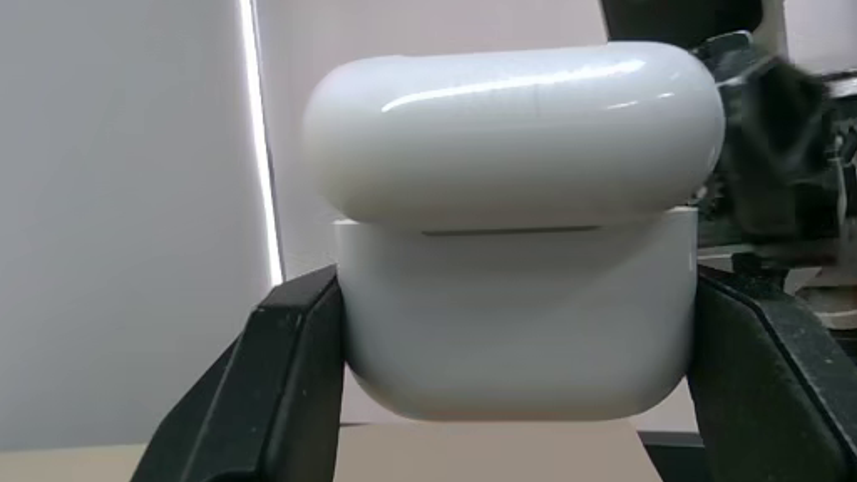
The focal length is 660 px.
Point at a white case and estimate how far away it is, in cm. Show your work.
Position in the image: (514, 300)
Edges: (509, 53), (529, 421)
Apparent span = sqrt((529 - 509)**2 + (421 - 53)**2) = 369 px
Real span ~ 4.9 cm
Distance from the camera = focal length * real span / apparent span = 660 * 4.9 / 369 = 8.8 cm
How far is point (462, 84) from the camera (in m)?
0.074
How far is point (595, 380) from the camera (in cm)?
8.8
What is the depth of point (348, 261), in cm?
9.0
